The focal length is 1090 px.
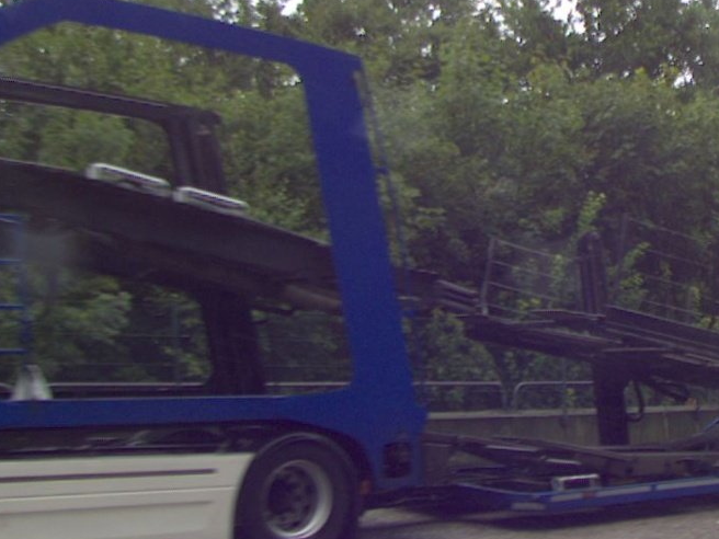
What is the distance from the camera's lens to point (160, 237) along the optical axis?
799 centimetres

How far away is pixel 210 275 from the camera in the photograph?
10.6 meters

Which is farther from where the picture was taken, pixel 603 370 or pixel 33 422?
pixel 603 370

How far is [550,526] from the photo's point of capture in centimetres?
978

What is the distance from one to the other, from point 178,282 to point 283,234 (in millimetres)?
2254

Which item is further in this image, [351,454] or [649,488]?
[649,488]

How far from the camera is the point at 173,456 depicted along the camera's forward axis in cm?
783

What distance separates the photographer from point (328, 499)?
8.60m

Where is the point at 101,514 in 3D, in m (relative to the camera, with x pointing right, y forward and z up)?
(-1.72, 7.54, -1.61)

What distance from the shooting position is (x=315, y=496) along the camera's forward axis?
869 centimetres

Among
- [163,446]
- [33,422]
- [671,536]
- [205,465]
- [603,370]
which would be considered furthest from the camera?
[603,370]

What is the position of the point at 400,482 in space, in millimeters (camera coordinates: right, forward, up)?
(348, 8833, -1681)

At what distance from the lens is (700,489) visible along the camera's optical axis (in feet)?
35.5

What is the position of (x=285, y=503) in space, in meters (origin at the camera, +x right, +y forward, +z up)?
(-0.56, 8.53, -1.77)

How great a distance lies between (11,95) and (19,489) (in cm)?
398

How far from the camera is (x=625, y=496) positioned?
10.2 m

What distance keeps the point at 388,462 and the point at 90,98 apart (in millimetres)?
4200

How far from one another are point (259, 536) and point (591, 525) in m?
3.42

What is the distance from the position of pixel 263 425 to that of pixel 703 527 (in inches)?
170

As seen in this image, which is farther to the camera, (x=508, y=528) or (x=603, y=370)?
(x=603, y=370)

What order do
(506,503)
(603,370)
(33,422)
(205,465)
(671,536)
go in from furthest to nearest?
(603,370) → (506,503) → (671,536) → (205,465) → (33,422)

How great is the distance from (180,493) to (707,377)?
349 inches

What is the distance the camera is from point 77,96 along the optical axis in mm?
10174
